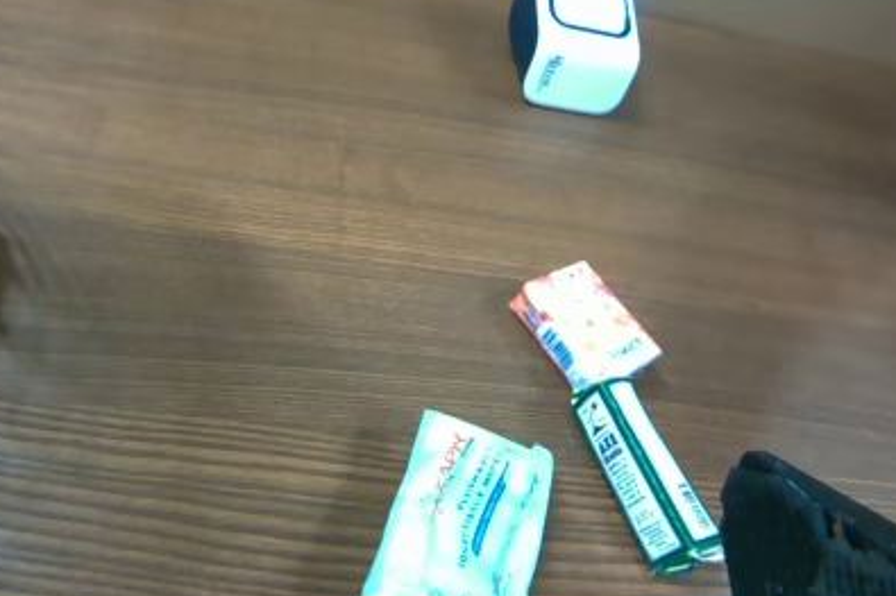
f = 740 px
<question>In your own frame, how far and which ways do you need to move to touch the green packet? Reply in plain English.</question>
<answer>About 15.4 centimetres right, 20.7 centimetres down and 19.6 centimetres forward.</answer>
